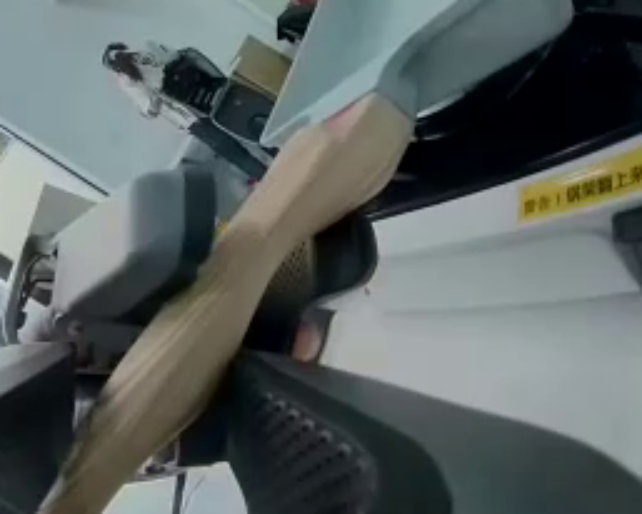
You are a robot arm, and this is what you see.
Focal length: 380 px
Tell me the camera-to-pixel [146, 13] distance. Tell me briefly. Pixel [146, 13] is at a depth of 2.55 m.
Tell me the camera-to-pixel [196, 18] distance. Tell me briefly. Pixel [196, 18] is at a depth of 2.83 m.
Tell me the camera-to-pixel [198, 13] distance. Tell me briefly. Pixel [198, 13] is at a depth of 2.84 m.
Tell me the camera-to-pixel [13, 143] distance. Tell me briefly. Pixel [13, 143] is at a depth of 2.18 m.
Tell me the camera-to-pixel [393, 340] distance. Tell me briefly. Pixel [393, 340] is at a depth of 0.26 m.
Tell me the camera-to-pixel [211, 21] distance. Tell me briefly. Pixel [211, 21] is at a depth of 2.91 m.
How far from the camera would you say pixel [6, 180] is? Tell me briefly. From where the picture was taken, pixel [6, 180] is about 2.18 m away.
